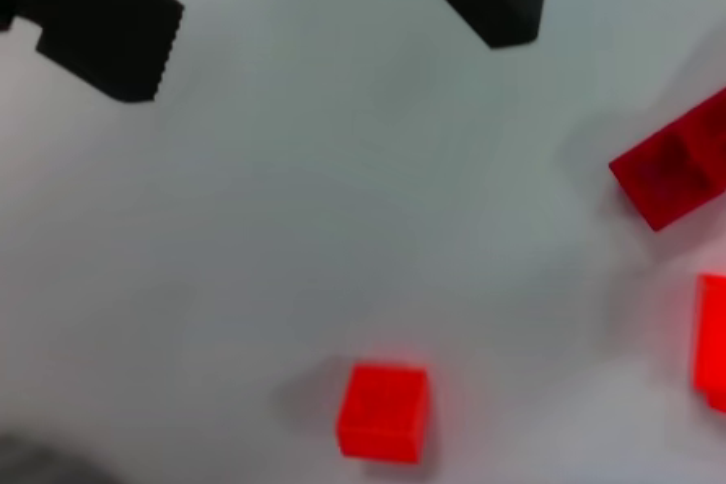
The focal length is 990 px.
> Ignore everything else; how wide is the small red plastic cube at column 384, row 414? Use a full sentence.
To fit around the small red plastic cube at column 384, row 414, the fingers should spread 1.7 centimeters.
